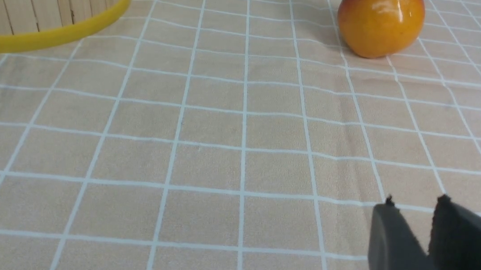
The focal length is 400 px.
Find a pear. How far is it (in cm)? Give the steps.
Location: (380, 12)
Edges: (337, 13), (424, 13)
Size in the image = 424 - 337 = 87 px
Actual size ≈ 8.1 cm
Depth = focal length × actual size / size in the image = 400 × 8.1 / 87 = 37.2 cm
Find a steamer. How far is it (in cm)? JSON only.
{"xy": [42, 17], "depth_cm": 32.6}
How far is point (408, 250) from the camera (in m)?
0.088
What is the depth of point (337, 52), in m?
0.406
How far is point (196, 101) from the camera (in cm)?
32.1
